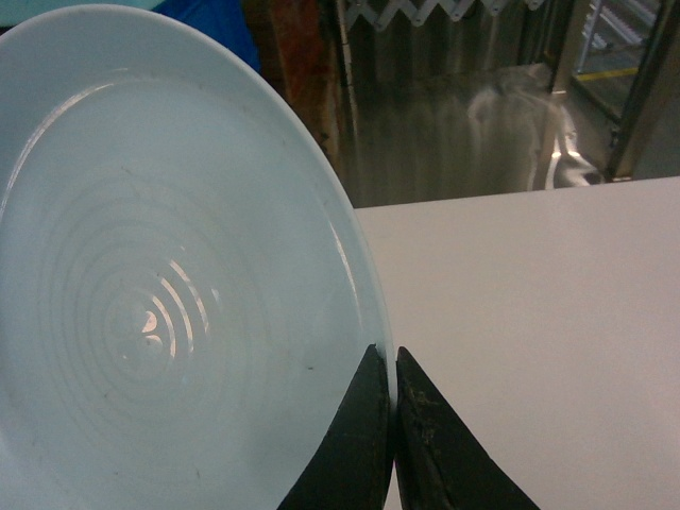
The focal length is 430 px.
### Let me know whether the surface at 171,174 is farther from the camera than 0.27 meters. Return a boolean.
false

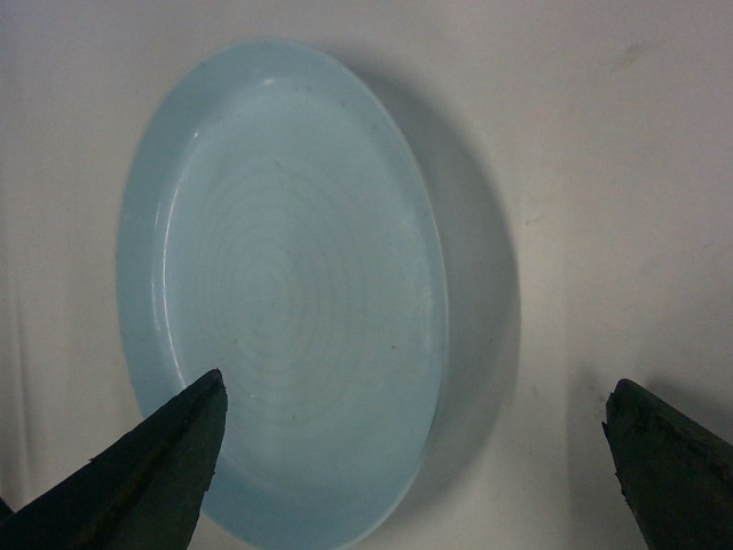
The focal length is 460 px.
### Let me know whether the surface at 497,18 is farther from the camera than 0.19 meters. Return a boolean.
false

